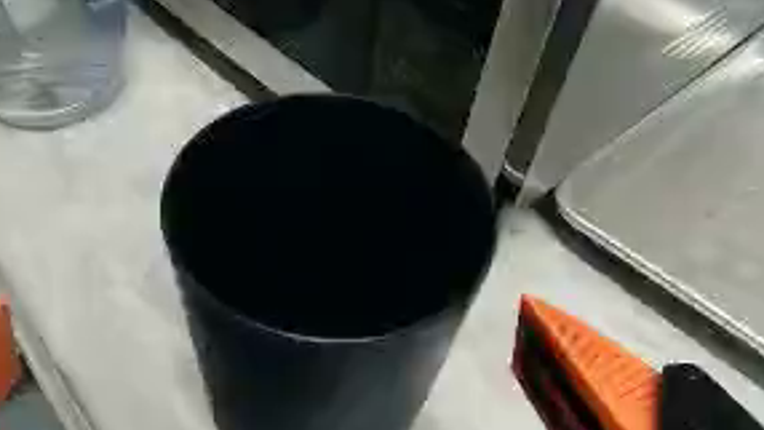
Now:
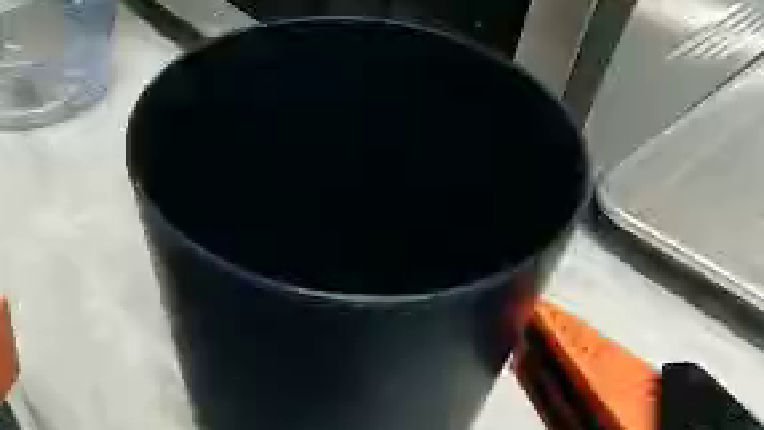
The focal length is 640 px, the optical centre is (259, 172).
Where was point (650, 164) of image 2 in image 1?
[608, 165]
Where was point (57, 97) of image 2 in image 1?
[78, 99]
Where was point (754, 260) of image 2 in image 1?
[691, 254]
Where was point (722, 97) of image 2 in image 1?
[681, 99]
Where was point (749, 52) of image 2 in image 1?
[709, 54]
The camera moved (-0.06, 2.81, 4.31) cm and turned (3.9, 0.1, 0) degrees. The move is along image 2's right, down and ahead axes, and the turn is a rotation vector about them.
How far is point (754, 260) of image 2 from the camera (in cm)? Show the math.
In image 1: (691, 254)
Lens distortion: small
With the camera's turn undone = (691, 254) rotated by (-3.9, -0.1, 0) degrees = (694, 299)
Parallax in x = 694 - 754 = -60 px
Pixels from centre = 694 - 259 = 435 px
Depth = (focal length · move right - pixels from centre · move ahead) / parallax = (640 · (-0.06) - 435 · 4.31) / (-60) = (-38.4 - 1874.85) / (-60) = -1913.25 / (-60) = 31.9 cm
